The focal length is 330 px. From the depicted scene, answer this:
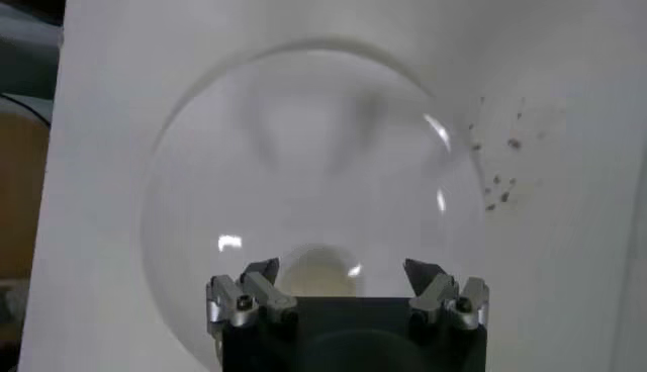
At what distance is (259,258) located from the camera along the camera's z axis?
32.2 cm

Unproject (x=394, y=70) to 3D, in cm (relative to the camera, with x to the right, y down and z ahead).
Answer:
(6.7, -11.6, 32.8)

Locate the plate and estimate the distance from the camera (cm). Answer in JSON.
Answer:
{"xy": [244, 163], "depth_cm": 31.4}

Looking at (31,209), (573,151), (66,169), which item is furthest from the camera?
(31,209)

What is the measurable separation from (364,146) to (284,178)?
84 mm

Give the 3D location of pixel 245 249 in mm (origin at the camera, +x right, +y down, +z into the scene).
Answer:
(-80, 60, 321)

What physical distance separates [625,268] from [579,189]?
10.5cm

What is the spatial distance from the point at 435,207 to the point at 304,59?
191 millimetres

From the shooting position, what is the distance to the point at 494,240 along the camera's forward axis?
34.8 centimetres

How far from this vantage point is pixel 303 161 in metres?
0.322

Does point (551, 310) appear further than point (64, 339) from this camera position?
Yes

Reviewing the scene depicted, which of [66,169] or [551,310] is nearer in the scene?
[66,169]

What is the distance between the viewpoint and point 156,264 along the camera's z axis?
1.001 feet

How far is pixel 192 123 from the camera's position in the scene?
0.295 meters

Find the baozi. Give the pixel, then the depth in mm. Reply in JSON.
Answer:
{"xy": [315, 271], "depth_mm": 328}

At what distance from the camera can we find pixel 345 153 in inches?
12.78

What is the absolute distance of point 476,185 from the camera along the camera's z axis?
1.059 feet

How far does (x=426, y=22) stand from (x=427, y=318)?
0.295 metres

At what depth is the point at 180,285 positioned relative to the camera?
31.1cm
